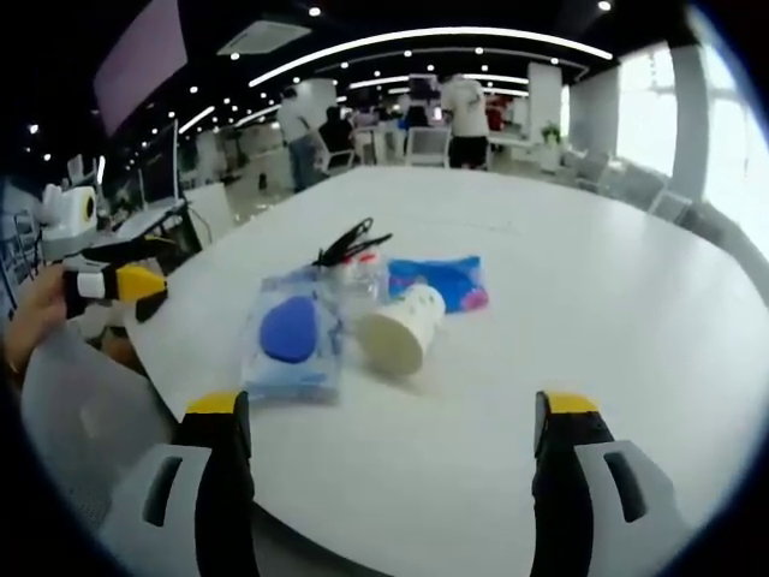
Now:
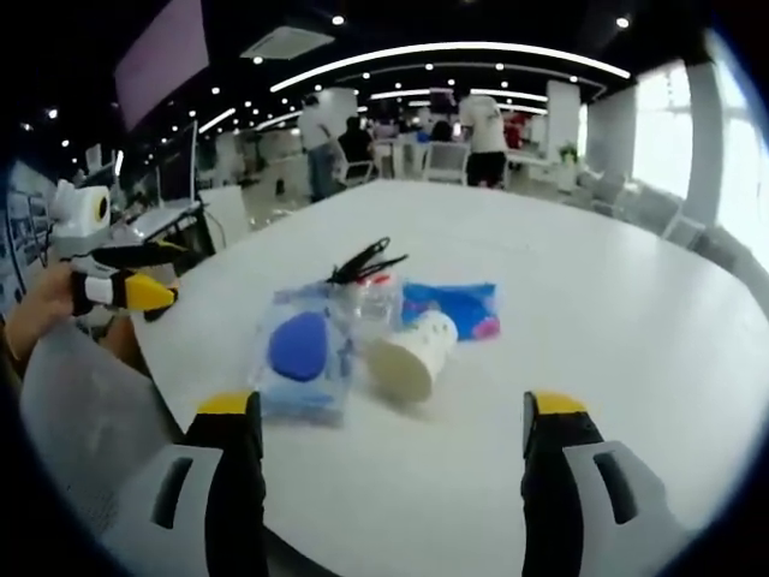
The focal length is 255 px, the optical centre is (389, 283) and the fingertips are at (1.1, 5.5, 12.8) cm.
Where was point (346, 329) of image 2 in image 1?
[335, 310]
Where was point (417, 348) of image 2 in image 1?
[405, 318]
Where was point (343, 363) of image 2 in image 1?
[333, 342]
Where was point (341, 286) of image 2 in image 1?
[328, 268]
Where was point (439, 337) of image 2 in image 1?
[426, 308]
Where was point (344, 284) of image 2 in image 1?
[331, 266]
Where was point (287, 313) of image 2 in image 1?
[276, 299]
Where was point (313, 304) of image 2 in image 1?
[300, 288]
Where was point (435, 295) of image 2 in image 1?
[421, 270]
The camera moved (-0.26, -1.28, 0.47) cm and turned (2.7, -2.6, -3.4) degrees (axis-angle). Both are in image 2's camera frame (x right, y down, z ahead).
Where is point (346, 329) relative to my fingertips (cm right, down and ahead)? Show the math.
Match in image 1: (335, 310)
Lens distortion: too large to triangulate
Depth by eye ≈ 30.9 cm
Right of the camera ≈ -5.3 cm
Down from the camera ≈ 5.7 cm
From the fingertips = (right, down, depth) − fingertips = (-5.3, 5.7, 30.9) − (1.1, 5.5, 12.8) = (-6.4, 0.2, 18.1) cm
Would closing now pinch that exact spot? no
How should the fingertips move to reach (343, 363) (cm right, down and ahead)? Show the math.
Match in image 1: (333, 342)
Lens distortion: too large to triangulate
Depth by eye ≈ 26.7 cm
Right of the camera ≈ -5.1 cm
Down from the camera ≈ 8.7 cm
From the fingertips = (right, down, depth) − fingertips = (-5.1, 8.7, 26.7) − (1.1, 5.5, 12.8) = (-6.2, 3.2, 13.9) cm
Would closing now pinch that exact spot? no
